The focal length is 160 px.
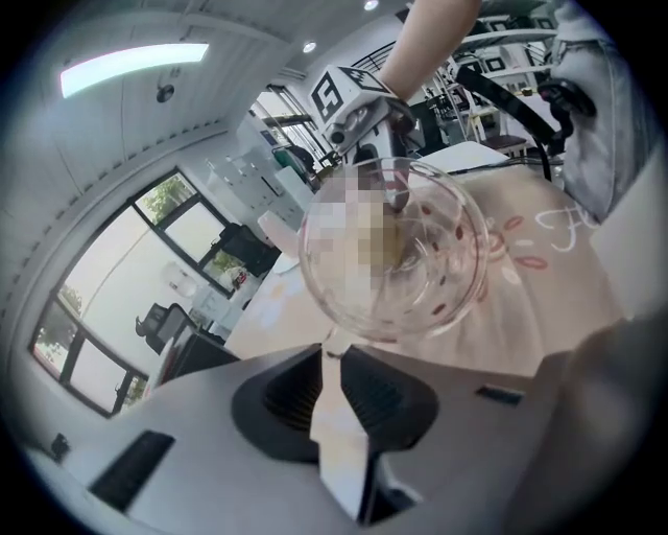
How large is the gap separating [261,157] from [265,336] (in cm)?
294.4

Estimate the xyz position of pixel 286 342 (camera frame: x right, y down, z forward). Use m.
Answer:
(-0.060, 0.102, 0.197)

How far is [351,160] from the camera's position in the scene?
19.2cm

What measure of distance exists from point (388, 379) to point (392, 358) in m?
0.021

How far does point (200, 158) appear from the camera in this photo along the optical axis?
67.49 inches

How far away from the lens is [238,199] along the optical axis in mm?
1831

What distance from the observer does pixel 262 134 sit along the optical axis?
101.36 inches

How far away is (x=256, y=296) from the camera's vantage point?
374mm

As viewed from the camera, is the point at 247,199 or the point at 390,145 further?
the point at 247,199

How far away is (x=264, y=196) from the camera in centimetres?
211.9

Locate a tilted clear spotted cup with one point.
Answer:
(418, 262)

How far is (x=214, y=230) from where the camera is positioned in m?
2.100

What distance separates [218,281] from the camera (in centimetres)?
205.4

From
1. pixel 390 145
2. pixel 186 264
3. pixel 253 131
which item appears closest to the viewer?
pixel 390 145

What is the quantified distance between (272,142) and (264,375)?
401.4cm

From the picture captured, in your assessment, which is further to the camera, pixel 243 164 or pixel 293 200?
pixel 293 200

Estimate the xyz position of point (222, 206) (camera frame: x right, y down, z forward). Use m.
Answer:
(-1.623, -0.910, 2.009)

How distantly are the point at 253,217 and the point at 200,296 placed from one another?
1.216 meters
